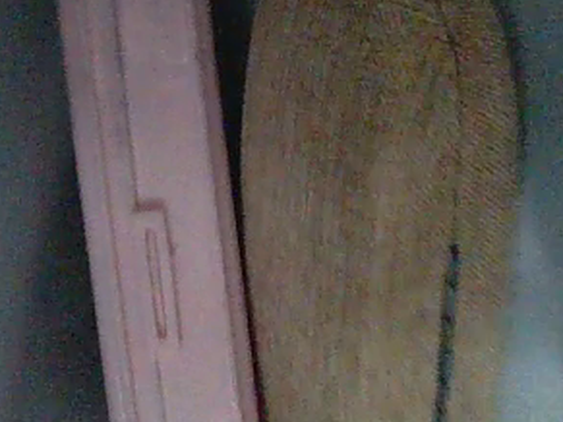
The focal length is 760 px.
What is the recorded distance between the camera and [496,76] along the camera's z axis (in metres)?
0.118

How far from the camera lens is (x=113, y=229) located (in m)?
0.144

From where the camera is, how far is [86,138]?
14.1 centimetres

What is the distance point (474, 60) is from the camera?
11.7 centimetres

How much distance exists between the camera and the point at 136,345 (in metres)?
0.148

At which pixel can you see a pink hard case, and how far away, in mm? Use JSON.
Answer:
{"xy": [148, 242], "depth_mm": 144}

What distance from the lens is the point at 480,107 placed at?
11.9 cm

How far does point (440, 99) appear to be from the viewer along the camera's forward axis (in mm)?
119

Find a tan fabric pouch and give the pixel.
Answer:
[380, 283]

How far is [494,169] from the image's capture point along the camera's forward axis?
0.398ft
